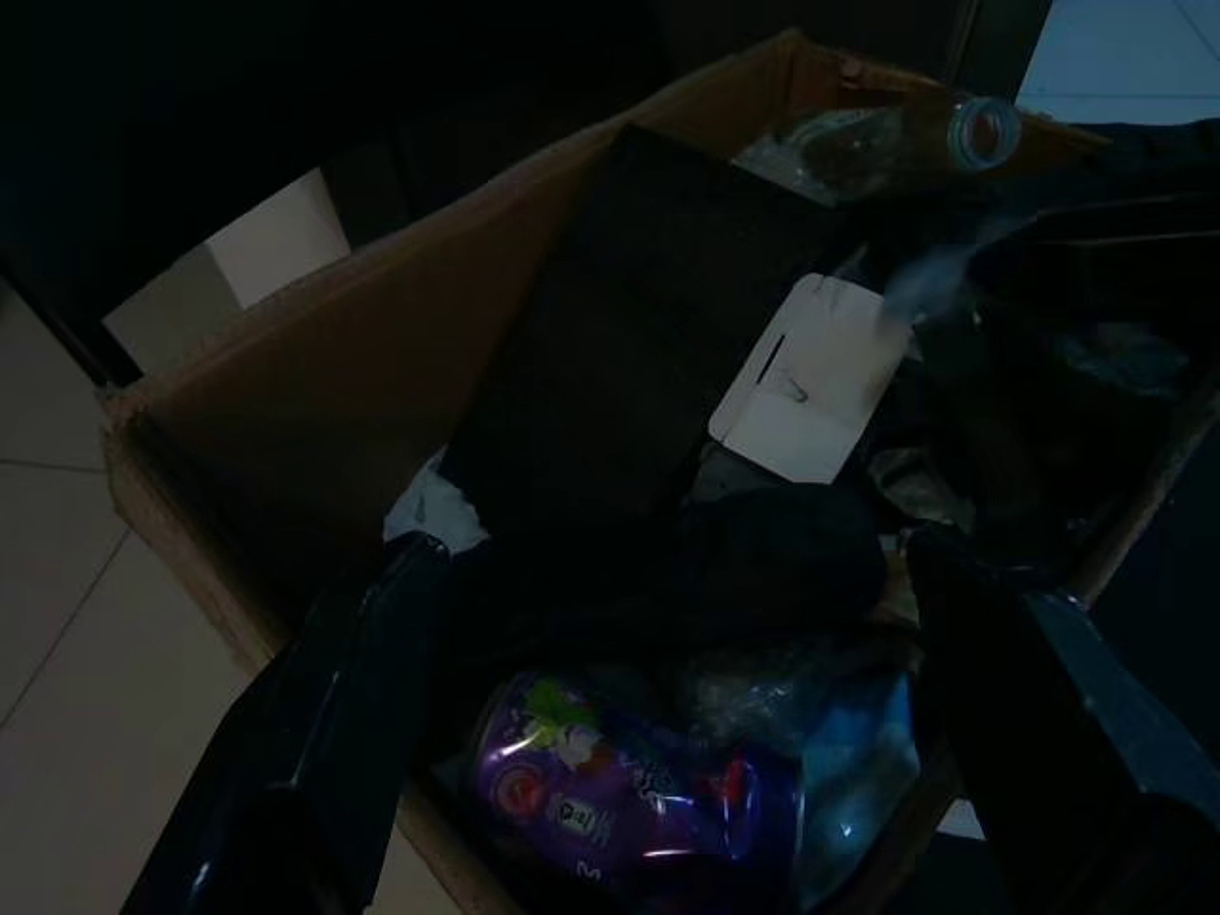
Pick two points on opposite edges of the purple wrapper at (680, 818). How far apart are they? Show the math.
Actual span ≈ 10.1 cm
Endpoints: (478, 748), (793, 858)
Apparent span = √((793 − 478)² + (858 − 748)²) = 334 px
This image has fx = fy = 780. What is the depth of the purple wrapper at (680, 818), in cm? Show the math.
Distance from the camera = focal length × actual span / apparent span = 780 × 10.1 / 334 = 23.6 cm
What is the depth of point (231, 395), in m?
0.331
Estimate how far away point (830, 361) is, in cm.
33.2
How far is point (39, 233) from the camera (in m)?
0.348
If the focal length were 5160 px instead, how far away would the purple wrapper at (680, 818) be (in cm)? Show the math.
Distance from the camera = focal length × actual span / apparent span = 5160 × 10.1 / 334 = 156.0 cm
